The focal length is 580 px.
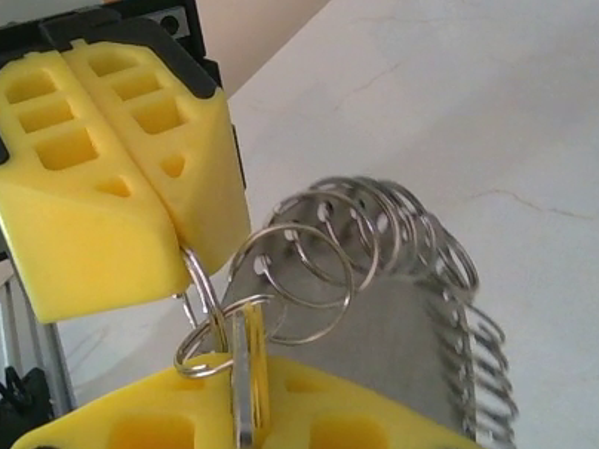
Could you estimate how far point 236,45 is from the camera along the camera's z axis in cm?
80.1

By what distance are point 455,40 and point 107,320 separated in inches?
18.54

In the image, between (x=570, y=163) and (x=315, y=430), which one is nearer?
(x=315, y=430)

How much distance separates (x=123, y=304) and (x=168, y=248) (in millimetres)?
16

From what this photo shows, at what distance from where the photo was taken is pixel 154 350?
0.564 m

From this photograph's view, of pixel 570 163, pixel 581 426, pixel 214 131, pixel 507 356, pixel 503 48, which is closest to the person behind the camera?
pixel 214 131

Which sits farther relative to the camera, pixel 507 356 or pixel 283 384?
pixel 507 356

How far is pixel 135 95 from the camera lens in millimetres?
120

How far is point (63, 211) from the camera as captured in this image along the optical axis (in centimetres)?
9.4

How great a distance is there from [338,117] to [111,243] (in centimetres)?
54.2

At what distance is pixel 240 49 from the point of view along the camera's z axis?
2.653 feet

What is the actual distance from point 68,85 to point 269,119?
58.1 cm

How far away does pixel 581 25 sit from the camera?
51.4cm

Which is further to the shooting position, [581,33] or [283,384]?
[581,33]

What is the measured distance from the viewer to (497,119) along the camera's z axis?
1.657 ft

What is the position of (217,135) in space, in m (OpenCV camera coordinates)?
(-0.016, -0.017, 0.111)

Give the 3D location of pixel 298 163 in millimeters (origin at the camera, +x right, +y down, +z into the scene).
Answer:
(-2, -64, 610)

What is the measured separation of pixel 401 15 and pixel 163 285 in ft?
2.089

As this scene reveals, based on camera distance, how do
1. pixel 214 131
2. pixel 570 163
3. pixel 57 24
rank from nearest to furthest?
pixel 214 131 → pixel 57 24 → pixel 570 163

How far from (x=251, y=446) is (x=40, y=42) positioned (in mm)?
115

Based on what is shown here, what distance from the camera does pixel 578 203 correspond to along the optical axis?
1.394 ft

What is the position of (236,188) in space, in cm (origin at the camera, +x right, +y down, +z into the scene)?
(-1.3, -0.7, 11.8)

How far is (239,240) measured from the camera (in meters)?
0.118
